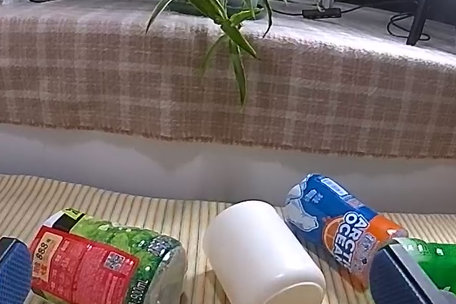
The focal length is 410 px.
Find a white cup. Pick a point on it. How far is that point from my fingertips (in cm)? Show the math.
Where the fingertips would meet: at (195, 235), depth: about 13.1 cm
White cup: at (275, 286), depth: about 26.7 cm
Ahead = object depth - fingertip depth = 26.7 - 13.1 = 13.6 cm
Right of the fingertips: about 5.5 cm
Down from the fingertips: about 7.4 cm
Straight-line distance = sqrt(ahead^2 + right^2 + down^2) = sqrt(13.6^2 + 5.5^2 + 7.4^2) = 16.4 cm
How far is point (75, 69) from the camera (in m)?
0.456
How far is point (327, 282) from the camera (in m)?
0.356
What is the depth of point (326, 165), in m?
0.497
